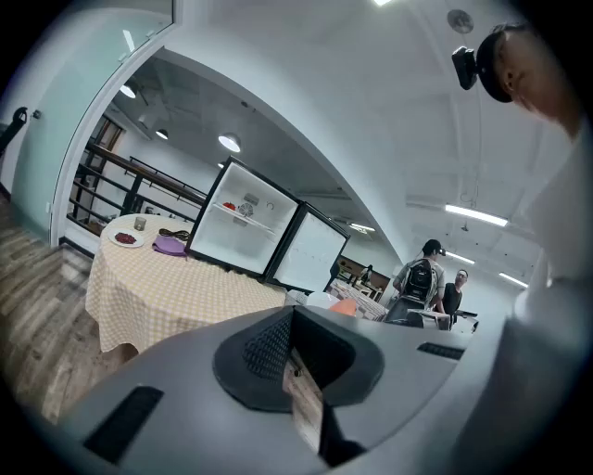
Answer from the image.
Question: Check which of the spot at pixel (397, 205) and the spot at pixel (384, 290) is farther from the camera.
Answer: the spot at pixel (384, 290)

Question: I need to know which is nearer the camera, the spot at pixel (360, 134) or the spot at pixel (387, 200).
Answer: the spot at pixel (360, 134)

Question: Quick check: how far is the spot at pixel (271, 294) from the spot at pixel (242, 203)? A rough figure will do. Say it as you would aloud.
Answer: forty-nine centimetres

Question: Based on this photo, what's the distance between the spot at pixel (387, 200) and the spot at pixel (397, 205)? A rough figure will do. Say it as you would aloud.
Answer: fifty-two centimetres

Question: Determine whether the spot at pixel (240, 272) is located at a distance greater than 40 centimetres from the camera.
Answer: yes

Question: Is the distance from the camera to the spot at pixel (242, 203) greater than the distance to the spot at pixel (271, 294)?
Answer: yes

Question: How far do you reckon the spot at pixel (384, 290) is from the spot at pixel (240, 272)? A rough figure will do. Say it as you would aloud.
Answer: five hundred nineteen centimetres

